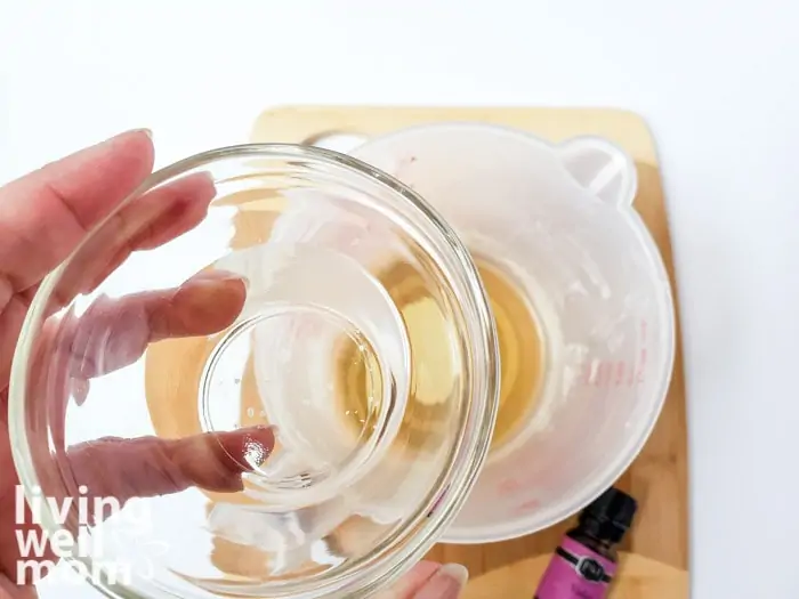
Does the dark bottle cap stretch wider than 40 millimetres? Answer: No
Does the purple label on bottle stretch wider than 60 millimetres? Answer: No
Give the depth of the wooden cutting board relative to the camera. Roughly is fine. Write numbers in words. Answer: Four hundred sixty-seven millimetres
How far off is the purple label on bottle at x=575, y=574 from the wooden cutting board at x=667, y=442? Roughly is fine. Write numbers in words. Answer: Fifty-six millimetres
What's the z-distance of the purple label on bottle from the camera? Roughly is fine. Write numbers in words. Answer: Four hundred fifty-three millimetres
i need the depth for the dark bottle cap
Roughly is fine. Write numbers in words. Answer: Four hundred fifty-one millimetres
